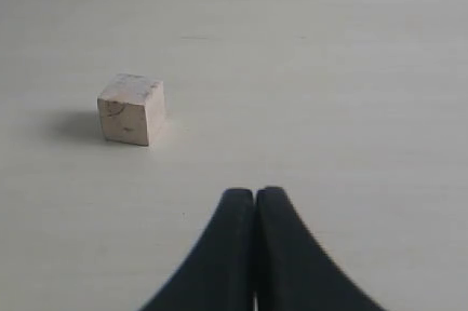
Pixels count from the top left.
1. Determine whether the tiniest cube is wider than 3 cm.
yes
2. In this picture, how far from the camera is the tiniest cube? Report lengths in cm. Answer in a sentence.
The camera's distance to the tiniest cube comes out to 40.0 cm.
